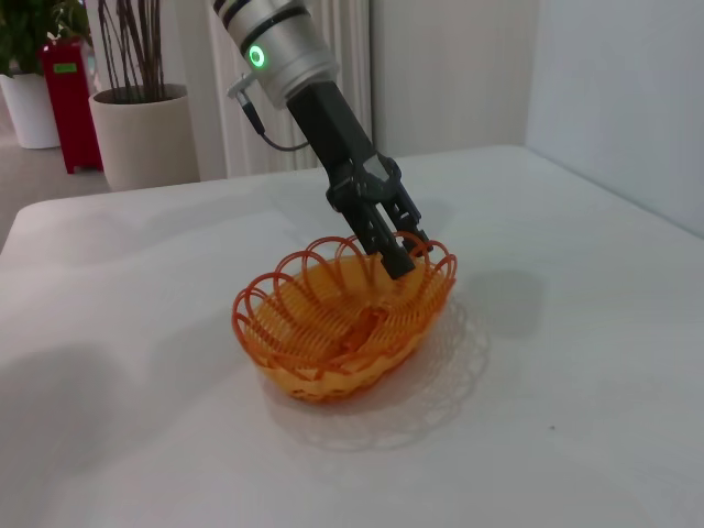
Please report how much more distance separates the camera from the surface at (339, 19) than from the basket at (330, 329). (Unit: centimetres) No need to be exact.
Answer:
Roughly 119 centimeters
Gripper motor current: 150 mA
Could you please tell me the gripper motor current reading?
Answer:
The gripper motor current is 150 mA.
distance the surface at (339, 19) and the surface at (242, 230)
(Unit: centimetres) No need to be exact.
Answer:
Roughly 114 centimeters
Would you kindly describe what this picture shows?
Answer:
A silver and black robot arm reaches its gripper to the rim of an orange woven basket on a white table, with potted plants and a red object in the background.
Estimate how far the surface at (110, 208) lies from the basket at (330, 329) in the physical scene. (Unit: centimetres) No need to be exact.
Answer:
Roughly 37 centimeters
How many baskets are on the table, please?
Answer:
There is one basket on the table.
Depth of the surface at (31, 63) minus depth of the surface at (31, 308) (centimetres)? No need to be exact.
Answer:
Roughly 242 centimeters
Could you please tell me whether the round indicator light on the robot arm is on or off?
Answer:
It is on.
